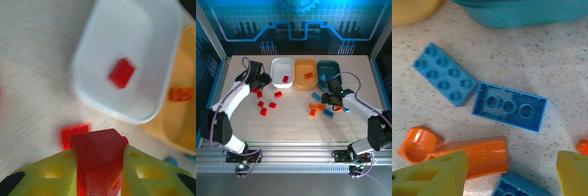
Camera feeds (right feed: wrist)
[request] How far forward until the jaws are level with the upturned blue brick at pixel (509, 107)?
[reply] approx. 6.1 cm
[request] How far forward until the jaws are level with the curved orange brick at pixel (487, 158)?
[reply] approx. 4.4 cm
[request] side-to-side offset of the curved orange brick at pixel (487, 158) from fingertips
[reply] left: 2.3 cm
